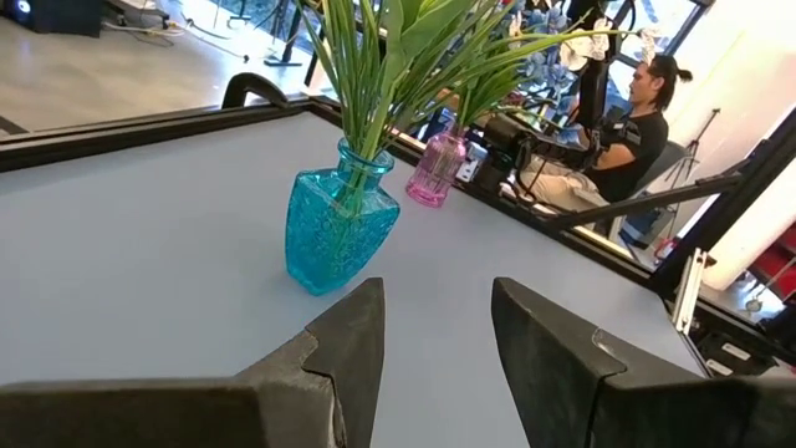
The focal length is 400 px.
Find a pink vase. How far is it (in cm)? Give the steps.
Location: (429, 182)
Edge pixels: (420, 201), (454, 134)
Size in the image = sqrt((454 - 420)**2 + (201 - 134)**2) = 75 px
True size ~ 11.0 cm
Depth = focal length * true size / size in the image = 400 * 11.0 / 75 = 58.7 cm
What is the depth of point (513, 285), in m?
0.10
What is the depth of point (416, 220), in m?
0.55
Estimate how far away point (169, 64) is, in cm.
299.7
